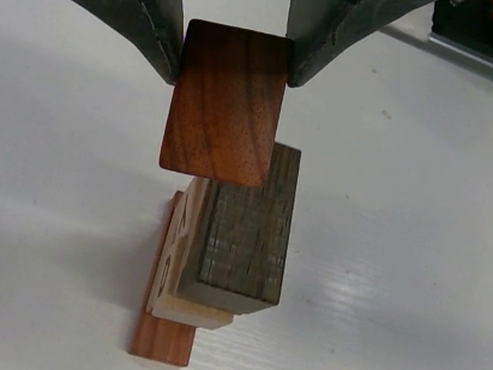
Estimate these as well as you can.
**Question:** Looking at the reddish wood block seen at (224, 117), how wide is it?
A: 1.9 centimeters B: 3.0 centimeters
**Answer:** B

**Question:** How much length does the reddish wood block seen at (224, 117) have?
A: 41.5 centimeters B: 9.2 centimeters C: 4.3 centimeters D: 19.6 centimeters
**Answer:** C

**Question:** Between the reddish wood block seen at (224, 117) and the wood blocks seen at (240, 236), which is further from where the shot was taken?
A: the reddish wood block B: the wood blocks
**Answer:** B

